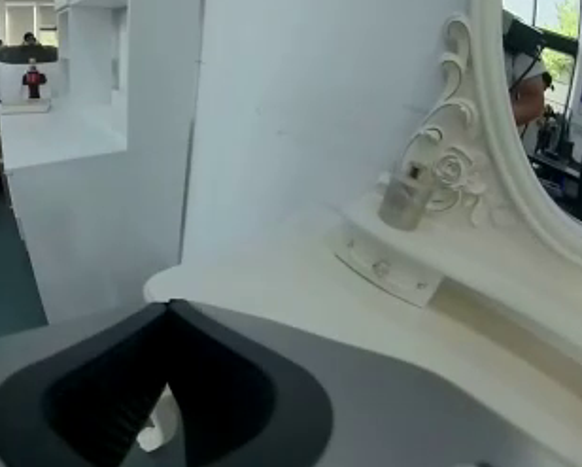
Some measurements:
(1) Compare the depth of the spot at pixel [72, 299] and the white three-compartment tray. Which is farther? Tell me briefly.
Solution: I can't spot any white three-compartment tray.
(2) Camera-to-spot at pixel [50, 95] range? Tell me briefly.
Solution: Maybe 113.4cm.
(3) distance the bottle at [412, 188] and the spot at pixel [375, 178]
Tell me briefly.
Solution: I'd say 17.9cm.
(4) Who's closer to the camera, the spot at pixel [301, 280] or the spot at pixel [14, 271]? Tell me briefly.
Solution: It looks like the spot at pixel [301, 280] is nearer.
